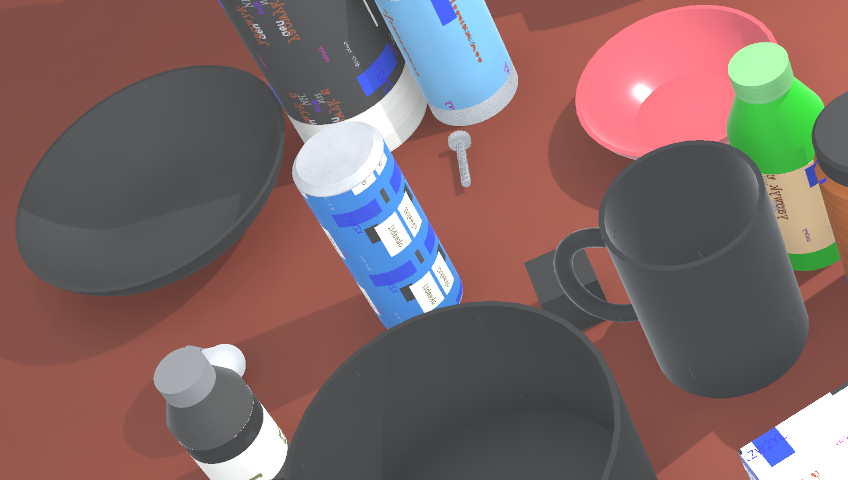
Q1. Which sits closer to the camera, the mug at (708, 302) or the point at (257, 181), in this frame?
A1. The mug at (708, 302)

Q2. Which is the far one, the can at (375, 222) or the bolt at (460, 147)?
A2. The bolt

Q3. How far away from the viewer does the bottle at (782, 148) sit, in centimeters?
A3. ~84.8 cm

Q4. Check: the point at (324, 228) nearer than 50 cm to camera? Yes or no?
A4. No

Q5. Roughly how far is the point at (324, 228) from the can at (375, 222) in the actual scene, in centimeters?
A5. ~3.2 cm

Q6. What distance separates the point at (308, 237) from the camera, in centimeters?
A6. ~107.4 cm

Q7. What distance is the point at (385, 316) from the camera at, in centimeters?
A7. ~97.7 cm

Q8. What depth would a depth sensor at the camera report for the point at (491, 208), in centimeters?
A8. ~103.2 cm

